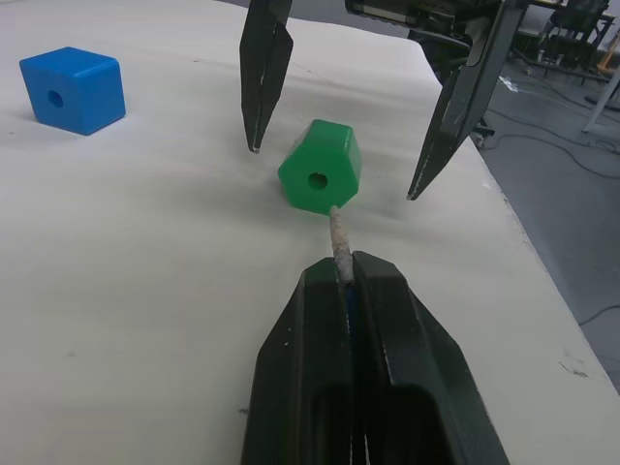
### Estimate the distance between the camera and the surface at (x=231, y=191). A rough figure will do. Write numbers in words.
Sixteen centimetres.

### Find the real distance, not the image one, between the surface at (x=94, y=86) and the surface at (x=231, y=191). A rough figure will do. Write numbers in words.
Eight centimetres.

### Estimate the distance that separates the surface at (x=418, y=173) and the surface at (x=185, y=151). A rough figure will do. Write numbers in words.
Eleven centimetres.

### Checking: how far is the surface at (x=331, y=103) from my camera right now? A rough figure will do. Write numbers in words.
Twenty-six centimetres.

